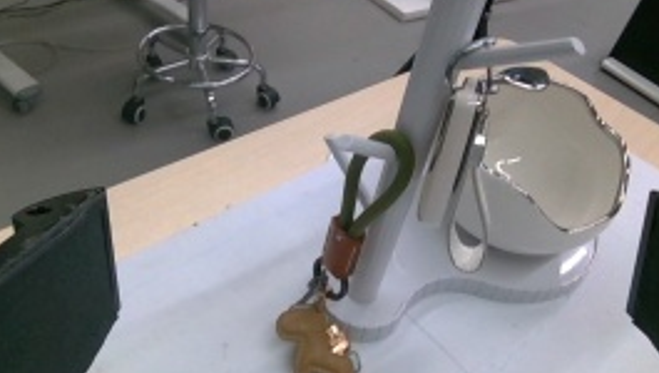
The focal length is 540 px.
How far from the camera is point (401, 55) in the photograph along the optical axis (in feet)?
6.237

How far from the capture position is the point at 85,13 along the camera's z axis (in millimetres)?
1783

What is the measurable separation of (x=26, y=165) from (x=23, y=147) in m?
0.065

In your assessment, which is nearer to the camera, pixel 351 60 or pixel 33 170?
pixel 33 170

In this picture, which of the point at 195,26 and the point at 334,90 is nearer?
the point at 195,26

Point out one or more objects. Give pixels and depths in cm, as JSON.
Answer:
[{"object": "keychain", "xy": [356, 244], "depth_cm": 28.6}]

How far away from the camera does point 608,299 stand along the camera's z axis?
1.295 feet

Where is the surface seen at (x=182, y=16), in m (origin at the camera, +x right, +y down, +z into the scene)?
(-0.472, -0.548, 1.719)

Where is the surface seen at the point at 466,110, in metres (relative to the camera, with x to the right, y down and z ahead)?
(0.055, -0.031, 0.220)

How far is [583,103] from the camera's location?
39.8 cm

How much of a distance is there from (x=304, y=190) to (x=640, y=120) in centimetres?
42.4

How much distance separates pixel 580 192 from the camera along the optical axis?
1.296ft

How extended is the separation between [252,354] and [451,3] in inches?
8.85

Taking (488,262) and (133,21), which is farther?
(133,21)

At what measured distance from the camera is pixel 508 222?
1.131 ft

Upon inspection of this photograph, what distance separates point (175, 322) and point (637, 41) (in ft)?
6.990

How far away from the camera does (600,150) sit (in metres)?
0.390

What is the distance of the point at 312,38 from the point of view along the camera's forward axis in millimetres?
1891
